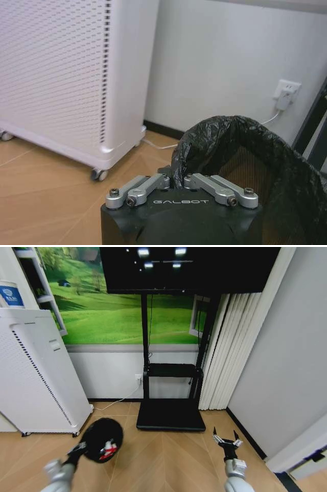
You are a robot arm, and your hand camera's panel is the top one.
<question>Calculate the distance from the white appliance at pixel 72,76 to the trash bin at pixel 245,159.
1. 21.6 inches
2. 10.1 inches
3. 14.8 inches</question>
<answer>1. 21.6 inches</answer>
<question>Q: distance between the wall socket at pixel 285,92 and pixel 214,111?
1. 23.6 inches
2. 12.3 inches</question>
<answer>2. 12.3 inches</answer>
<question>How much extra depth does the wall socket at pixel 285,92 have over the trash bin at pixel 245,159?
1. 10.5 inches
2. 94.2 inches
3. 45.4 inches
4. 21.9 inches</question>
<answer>4. 21.9 inches</answer>
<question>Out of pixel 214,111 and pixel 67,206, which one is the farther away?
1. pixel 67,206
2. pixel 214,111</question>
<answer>2. pixel 214,111</answer>
